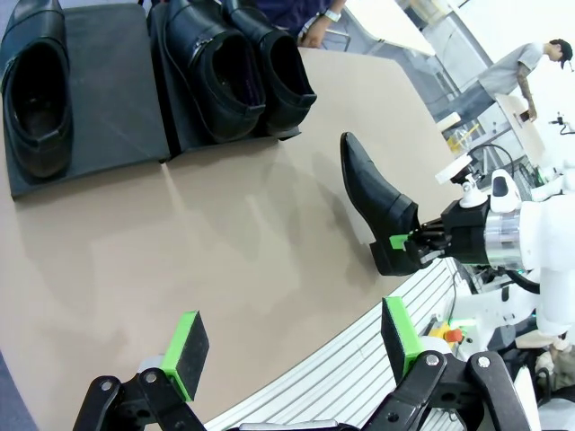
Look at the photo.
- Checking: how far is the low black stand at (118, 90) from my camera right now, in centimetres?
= 35.3
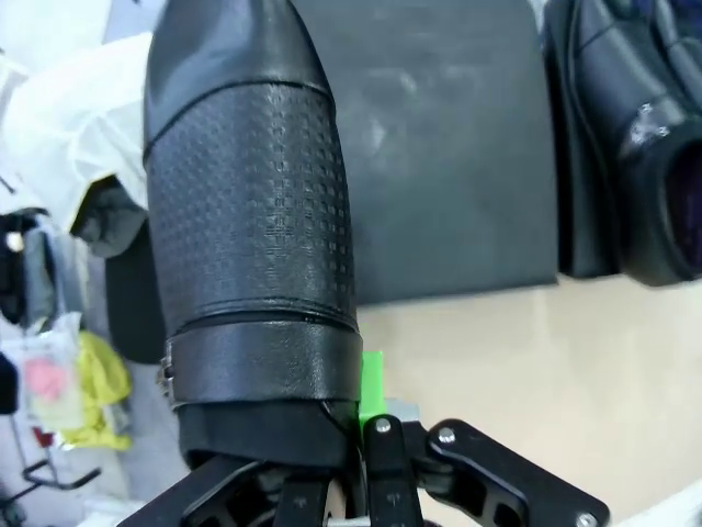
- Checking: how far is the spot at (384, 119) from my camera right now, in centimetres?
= 27.8
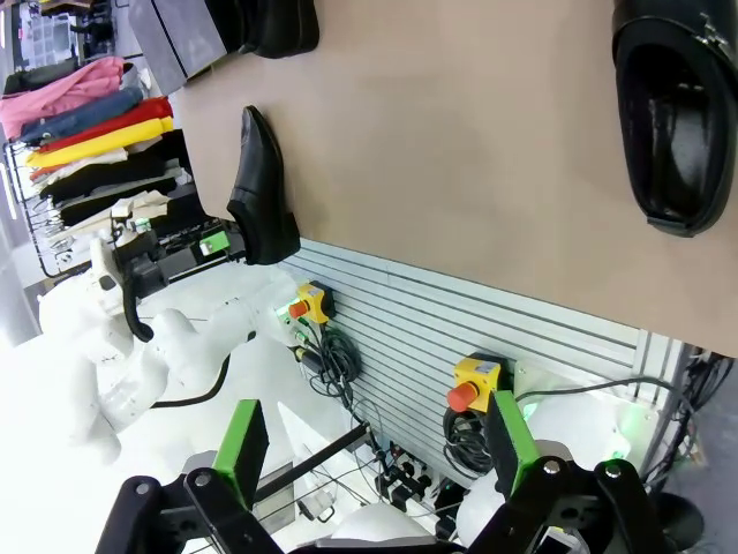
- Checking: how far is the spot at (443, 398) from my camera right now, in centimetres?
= 82.4
